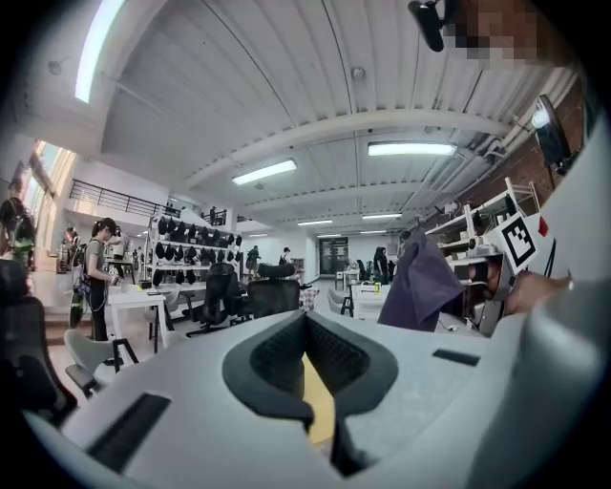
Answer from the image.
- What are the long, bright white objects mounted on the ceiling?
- Ceiling lights.
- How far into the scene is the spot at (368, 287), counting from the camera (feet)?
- 5.7 feet, roughly.
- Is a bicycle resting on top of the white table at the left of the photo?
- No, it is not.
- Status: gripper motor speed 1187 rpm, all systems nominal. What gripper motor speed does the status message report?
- The reported gripper motor speed is 1187 rpm.
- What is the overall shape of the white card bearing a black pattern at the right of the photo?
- Square.
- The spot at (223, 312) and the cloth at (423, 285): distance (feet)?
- ~7.4 feet
